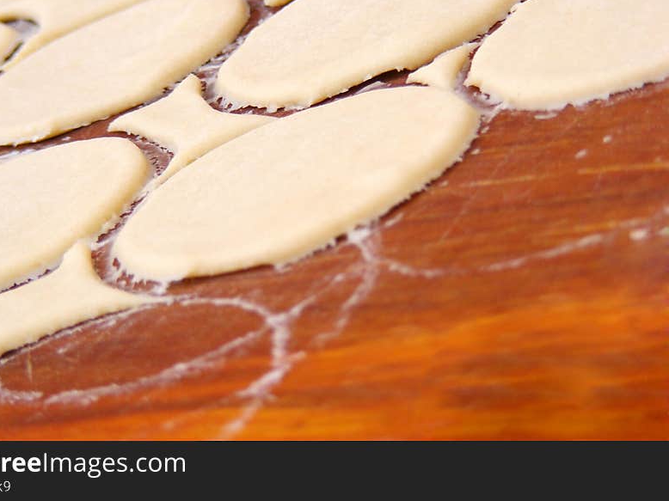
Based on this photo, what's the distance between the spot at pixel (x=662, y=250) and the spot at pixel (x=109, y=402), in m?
0.098 m
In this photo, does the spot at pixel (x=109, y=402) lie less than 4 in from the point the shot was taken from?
nope
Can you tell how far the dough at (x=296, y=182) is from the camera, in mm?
273 mm
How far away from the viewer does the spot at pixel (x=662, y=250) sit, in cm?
24.0 cm
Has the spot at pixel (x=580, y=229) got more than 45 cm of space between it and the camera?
nope
